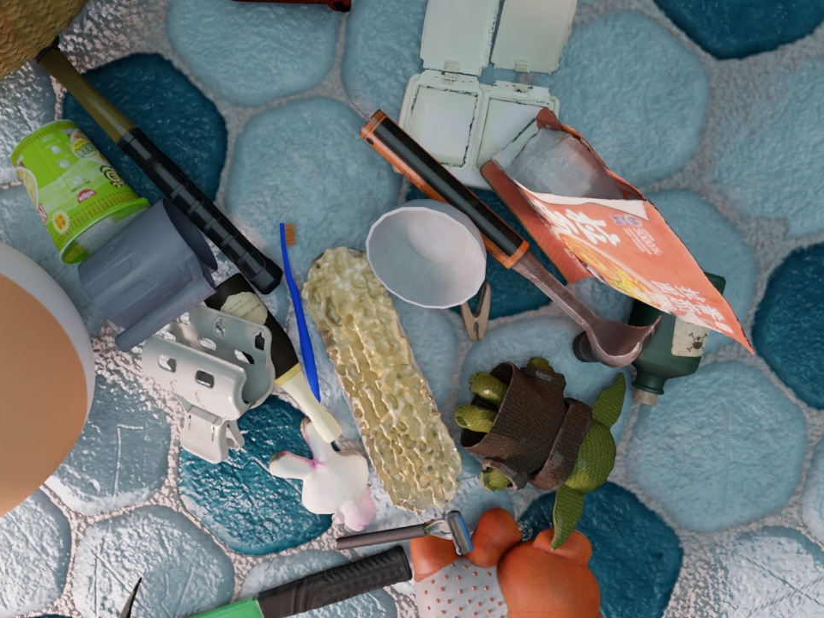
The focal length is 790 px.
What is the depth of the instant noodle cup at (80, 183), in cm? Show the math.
Endpoints: (27, 135), (112, 236)
Real span ≈ 12.4 cm
Span in pixels = √((112 − 27)² + (236 − 135)²) = 132 px
Depth = focal length × real span ÷ span in pixels = 790 × 12.4 ÷ 132 = 74.2 cm
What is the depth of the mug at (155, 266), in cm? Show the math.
Endpoints: (94, 308), (203, 235)
Real span ≈ 12.1 cm
Span in pixels = √((203 − 94)² + (308 − 235)²) = 131 px
Depth = focal length × real span ÷ span in pixels = 790 × 12.1 ÷ 131 = 73.0 cm
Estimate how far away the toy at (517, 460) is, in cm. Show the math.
Endpoints: (551, 367), (552, 549)
Real span ≈ 17.1 cm
Span in pixels = √((552 − 551)² + (549 − 367)²) = 182 px
Depth = focal length × real span ÷ span in pixels = 790 × 17.1 ÷ 182 = 74.2 cm
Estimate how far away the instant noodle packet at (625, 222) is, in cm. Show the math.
Endpoints: (530, 124), (753, 352)
Real span ≈ 25.4 cm
Span in pixels = √((753 − 530)² + (352 − 124)²) = 319 px
Depth = focal length × real span ÷ span in pixels = 790 × 25.4 ÷ 319 = 62.9 cm
